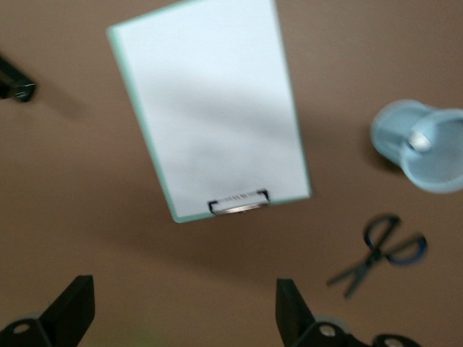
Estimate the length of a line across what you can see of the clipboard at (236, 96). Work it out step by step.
Real span ≈ 22.6 cm
Edges: (137, 118), (291, 85)
Apparent span = √((291 − 137)² + (118 − 85)²) = 157 px
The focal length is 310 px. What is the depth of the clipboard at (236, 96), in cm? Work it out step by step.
Depth = focal length × real span ÷ apparent span = 310 × 22.6 ÷ 157 = 44.6 cm
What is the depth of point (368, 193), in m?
0.461
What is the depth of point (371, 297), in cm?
51.8
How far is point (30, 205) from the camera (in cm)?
53.9
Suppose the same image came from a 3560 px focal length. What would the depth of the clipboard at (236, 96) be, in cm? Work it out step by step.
Depth = focal length × real span ÷ apparent span = 3560 × 22.6 ÷ 157 = 512.5 cm
